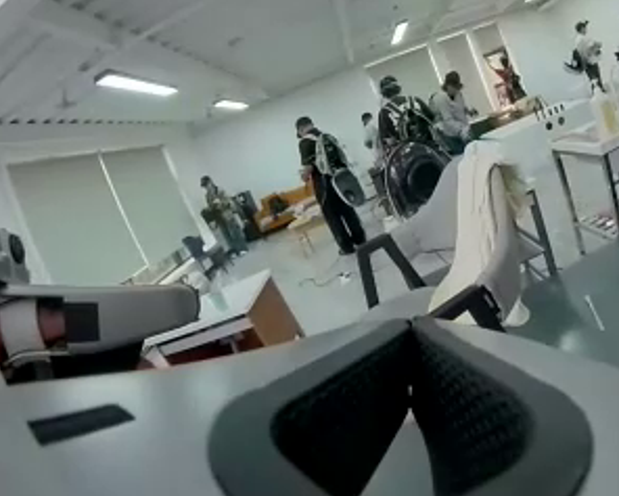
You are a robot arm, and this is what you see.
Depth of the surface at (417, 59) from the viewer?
430 centimeters from the camera.
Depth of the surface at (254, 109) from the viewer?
513 centimeters from the camera.
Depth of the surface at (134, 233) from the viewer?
500 centimeters from the camera.
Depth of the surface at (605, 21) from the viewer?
273 centimeters from the camera.
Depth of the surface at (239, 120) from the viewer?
525 centimeters from the camera.
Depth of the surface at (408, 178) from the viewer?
124 centimeters from the camera.
